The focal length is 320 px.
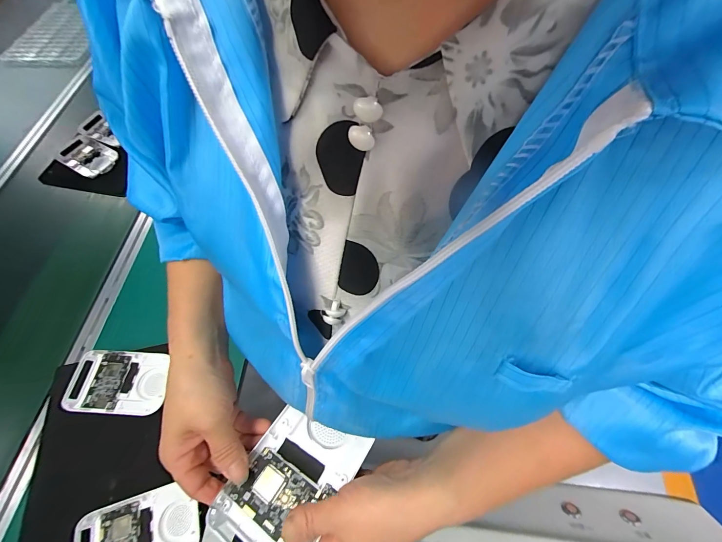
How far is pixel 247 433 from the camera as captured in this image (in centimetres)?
34.3

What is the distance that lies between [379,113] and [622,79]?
0.08 m

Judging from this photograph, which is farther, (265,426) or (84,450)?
(84,450)

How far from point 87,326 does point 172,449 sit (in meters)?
0.64

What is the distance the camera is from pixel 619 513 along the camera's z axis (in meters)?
0.42

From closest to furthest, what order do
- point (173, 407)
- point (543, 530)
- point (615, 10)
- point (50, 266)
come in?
point (615, 10) < point (173, 407) < point (543, 530) < point (50, 266)

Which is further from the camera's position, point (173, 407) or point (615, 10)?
point (173, 407)

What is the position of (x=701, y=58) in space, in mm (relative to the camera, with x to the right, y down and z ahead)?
(88, -55, 83)

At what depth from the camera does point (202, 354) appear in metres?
0.32

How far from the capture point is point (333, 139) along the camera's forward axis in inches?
5.79

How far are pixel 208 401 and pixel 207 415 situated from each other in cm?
1.2

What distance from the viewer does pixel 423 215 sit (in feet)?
0.49

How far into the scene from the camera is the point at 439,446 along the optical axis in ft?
0.94

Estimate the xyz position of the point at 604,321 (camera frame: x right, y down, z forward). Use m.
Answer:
(0.110, 0.023, 0.144)

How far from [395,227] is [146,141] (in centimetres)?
17.8

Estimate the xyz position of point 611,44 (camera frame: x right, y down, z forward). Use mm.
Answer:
(76, -69, 97)

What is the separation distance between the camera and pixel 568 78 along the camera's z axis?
10.6 centimetres

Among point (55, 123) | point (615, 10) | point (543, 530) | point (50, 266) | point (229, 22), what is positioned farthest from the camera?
point (55, 123)

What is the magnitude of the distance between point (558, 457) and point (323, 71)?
12.18 inches

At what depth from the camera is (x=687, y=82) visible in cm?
8.1

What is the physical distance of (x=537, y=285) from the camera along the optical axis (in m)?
0.14

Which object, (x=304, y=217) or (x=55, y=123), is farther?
(x=55, y=123)

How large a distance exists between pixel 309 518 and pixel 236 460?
0.09 metres
